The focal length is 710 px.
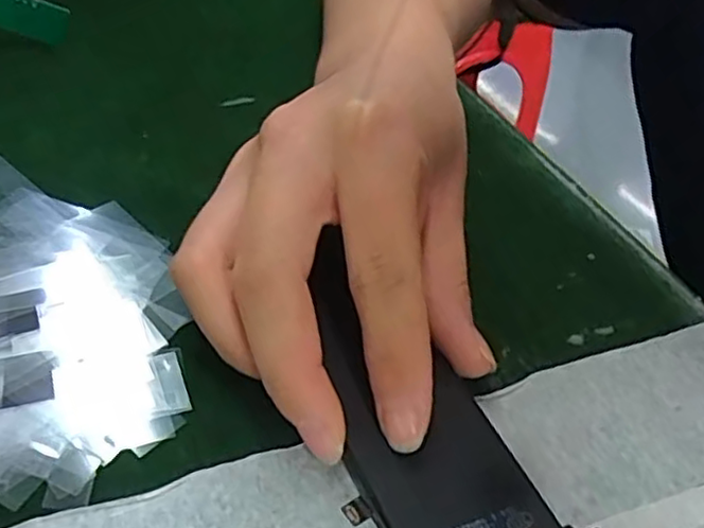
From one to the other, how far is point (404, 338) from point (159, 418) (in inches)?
2.60

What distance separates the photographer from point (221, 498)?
16.6cm

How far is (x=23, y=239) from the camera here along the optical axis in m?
0.218

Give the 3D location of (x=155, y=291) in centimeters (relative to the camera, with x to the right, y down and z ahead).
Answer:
(-6.1, 0.8, 21.0)

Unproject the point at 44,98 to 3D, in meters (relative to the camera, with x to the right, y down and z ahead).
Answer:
(-0.128, -0.069, 0.279)

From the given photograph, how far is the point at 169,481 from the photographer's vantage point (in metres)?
0.166

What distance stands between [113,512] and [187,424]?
0.029 m

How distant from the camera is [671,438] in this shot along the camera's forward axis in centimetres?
19.6

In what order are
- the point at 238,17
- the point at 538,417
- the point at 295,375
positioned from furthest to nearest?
1. the point at 238,17
2. the point at 538,417
3. the point at 295,375

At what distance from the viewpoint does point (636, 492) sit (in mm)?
183

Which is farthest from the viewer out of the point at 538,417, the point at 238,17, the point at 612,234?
the point at 238,17

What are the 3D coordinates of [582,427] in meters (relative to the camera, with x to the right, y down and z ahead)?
(0.059, 0.043, 0.195)

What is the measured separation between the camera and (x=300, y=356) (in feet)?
0.558

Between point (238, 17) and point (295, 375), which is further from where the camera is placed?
point (238, 17)

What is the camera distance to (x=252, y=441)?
17.8cm

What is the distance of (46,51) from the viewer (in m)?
0.309

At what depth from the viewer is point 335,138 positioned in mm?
182

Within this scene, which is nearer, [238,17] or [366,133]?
[366,133]

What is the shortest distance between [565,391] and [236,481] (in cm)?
9.4

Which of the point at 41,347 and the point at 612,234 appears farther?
the point at 612,234

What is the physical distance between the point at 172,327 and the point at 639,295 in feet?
0.478

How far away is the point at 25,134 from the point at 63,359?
114mm
